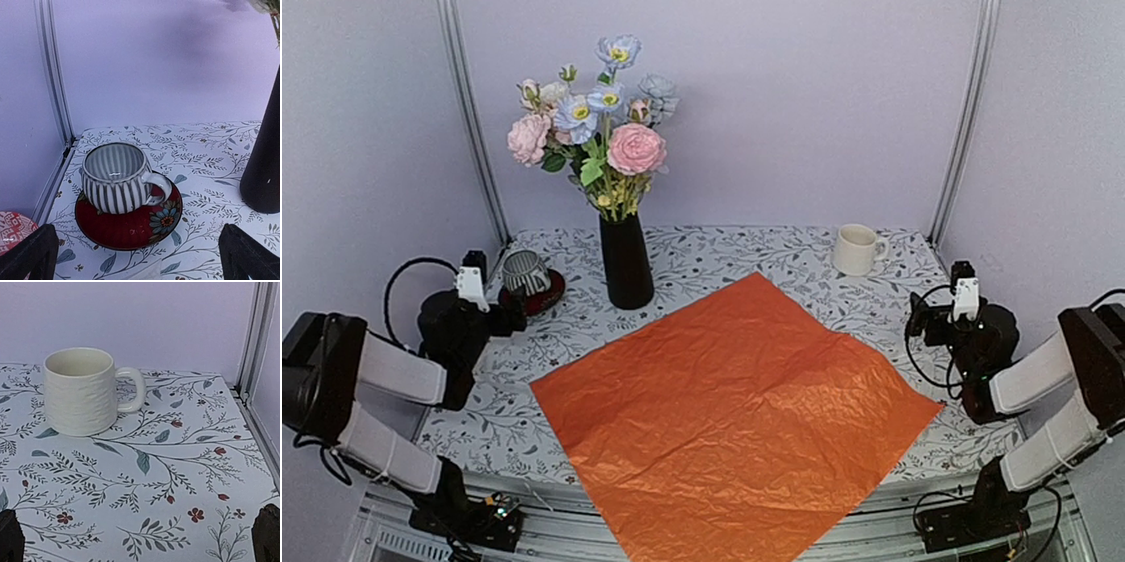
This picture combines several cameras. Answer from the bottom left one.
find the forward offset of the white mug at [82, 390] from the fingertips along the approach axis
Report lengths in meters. 0.222
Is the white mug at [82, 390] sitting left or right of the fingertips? left
